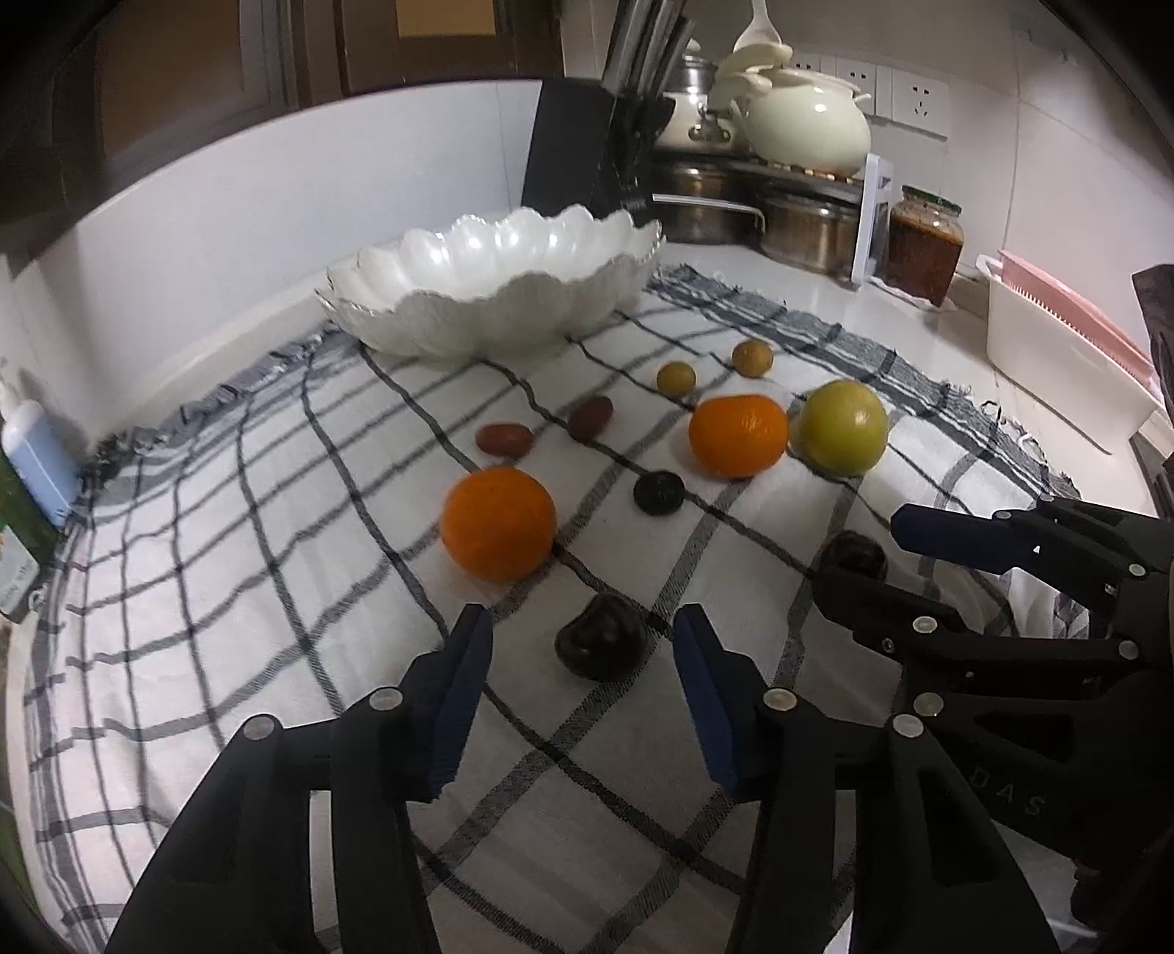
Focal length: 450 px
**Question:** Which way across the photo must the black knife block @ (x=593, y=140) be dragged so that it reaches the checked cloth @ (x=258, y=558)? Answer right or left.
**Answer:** Left

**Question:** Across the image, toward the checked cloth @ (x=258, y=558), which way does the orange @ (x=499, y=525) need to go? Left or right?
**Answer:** Left

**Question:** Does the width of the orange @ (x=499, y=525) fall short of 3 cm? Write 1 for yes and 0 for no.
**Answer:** 0

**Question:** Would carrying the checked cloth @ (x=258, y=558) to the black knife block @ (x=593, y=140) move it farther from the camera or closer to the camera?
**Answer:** Farther

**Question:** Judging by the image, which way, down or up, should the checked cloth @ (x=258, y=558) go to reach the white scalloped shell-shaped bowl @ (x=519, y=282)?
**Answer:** Up

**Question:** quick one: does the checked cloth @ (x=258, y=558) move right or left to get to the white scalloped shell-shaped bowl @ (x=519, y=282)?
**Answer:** Right

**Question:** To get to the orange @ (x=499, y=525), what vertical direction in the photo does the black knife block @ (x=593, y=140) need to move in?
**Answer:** Down

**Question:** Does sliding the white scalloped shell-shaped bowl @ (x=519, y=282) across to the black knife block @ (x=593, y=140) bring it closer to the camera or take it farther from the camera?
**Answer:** Farther

